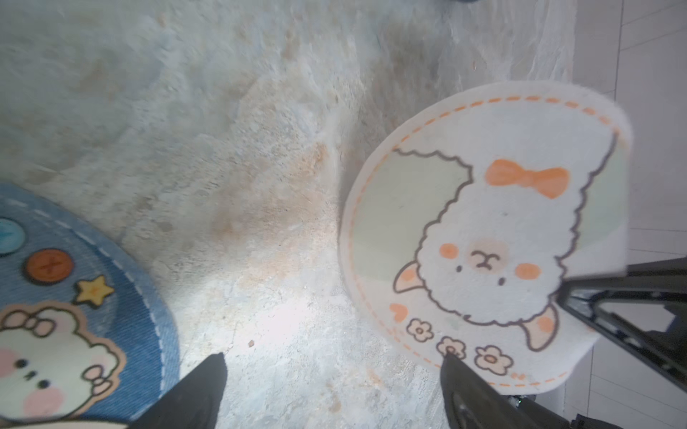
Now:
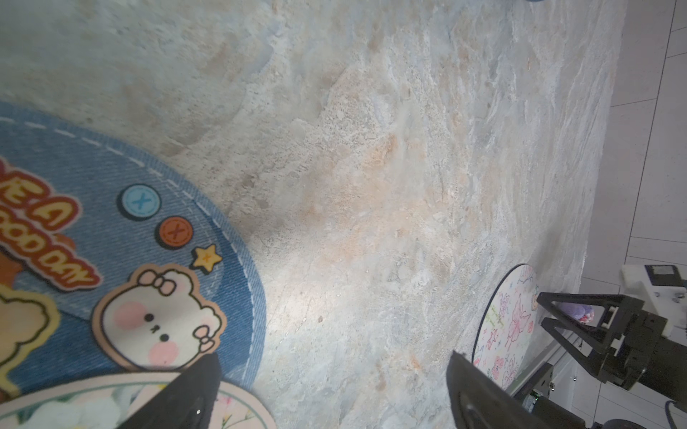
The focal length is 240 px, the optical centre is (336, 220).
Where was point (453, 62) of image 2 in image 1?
[386, 66]
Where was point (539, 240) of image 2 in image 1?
hidden
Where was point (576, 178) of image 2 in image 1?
hidden
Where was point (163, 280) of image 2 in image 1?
[38, 320]
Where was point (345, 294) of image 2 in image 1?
[280, 314]
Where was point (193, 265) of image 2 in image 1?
[77, 300]
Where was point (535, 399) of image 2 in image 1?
[518, 401]
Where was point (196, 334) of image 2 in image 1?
[87, 375]
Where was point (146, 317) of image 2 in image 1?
[17, 364]
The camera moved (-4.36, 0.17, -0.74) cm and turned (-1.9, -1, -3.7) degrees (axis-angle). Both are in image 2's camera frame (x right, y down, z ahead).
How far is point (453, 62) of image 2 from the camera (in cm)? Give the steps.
Same point in image 1: (386, 66)
Lens distortion: small, but non-square pixels can throw off triangulation
Estimated depth ≈ 19.1 cm
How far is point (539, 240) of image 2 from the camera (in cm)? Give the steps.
Same point in image 1: hidden, so can't triangulate
Estimated depth ≈ 33.8 cm
